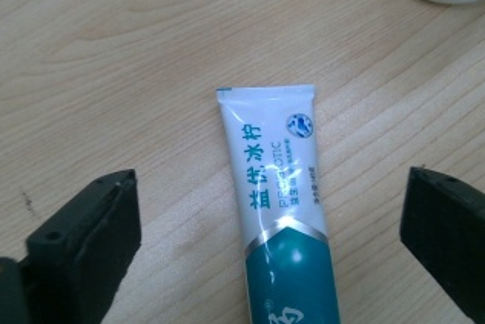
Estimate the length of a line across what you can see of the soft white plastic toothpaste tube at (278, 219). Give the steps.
Actual size ≈ 3.4 cm
Edges: (241, 224), (323, 214)
Apparent size = √((323 − 241)² + (224 − 214)²) = 83 px
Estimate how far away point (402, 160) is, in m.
0.156
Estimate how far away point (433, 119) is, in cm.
15.9
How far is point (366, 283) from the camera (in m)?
0.144
